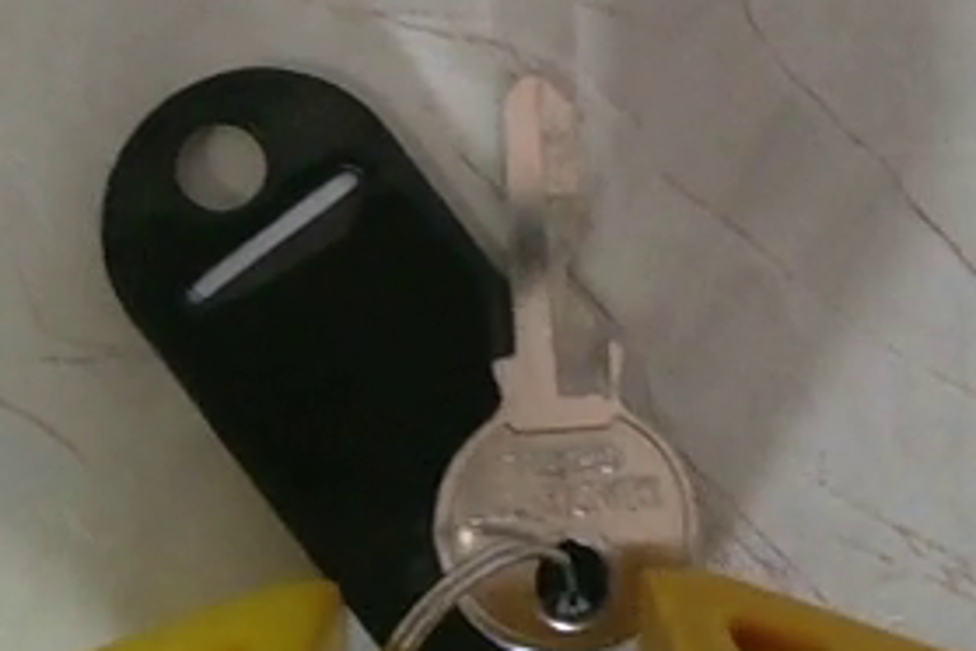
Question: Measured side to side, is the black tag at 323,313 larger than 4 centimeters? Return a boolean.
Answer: False

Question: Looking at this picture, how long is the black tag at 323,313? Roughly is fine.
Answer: I'd say 3 centimeters.

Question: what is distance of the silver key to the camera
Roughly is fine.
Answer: 10 centimeters.

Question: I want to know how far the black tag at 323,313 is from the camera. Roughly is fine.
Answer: Roughly 10 centimeters.

